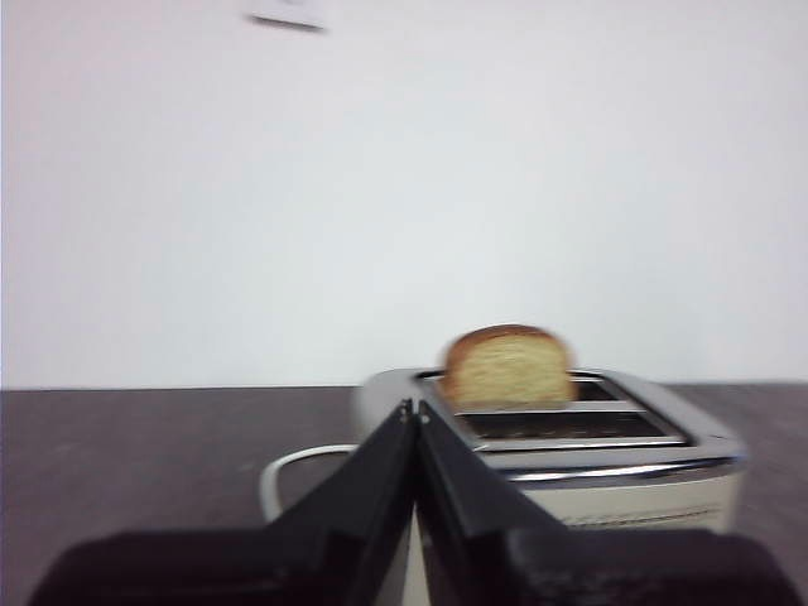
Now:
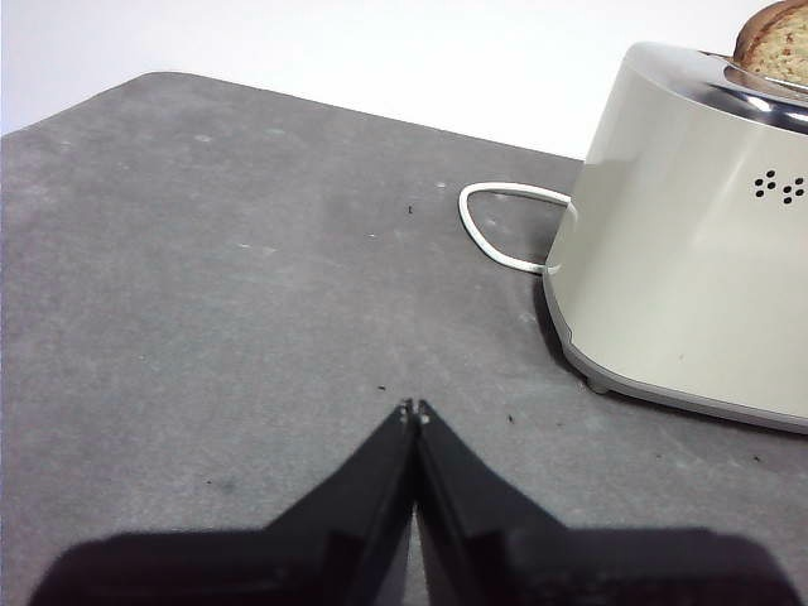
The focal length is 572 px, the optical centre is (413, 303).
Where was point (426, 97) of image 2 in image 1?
[226, 361]
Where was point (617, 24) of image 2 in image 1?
[383, 275]
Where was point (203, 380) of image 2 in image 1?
out of view
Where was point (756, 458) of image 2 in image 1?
out of view
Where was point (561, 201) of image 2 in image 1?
hidden
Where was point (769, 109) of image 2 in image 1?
hidden
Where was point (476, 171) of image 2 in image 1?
[283, 433]
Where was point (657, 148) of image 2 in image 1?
hidden
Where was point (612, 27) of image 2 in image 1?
[380, 277]
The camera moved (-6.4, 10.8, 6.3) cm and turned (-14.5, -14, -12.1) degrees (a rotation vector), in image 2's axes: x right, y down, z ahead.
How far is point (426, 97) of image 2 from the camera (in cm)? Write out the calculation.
In image 1: (226, 361)
Lens distortion: small
Without the rotation = (226, 361) rotated by (14.5, 14, 12.1) degrees = (378, 192)
Parallax in y = 192 − 97 = 95 px
Pixels from centre = 192 − 303 = -111 px
Depth = (focal length × move down − pixels from centre × move ahead) ÷ parallax = (572 × 10.8 − (-111) × 6.3) ÷ 95 = (6177.6 − (-699.3)) ÷ 95 = 6876.9 ÷ 95 = 72.4 cm
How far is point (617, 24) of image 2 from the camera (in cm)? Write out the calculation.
In image 1: (383, 275)
Lens distortion: small
Without the rotation = (383, 275) rotated by (14.5, 14, 12.1) degrees = (549, 132)
Parallax in y = 132 − 24 = 108 px
Pixels from centre = 132 − 303 = -171 px
Depth = (focal length × move down − pixels from centre × move ahead) ÷ parallax = (572 × 10.8 − (-171) × 6.3) ÷ 108 = (6177.6 − (-1077.3)) ÷ 108 = 7254.9 ÷ 108 = 67.2 cm
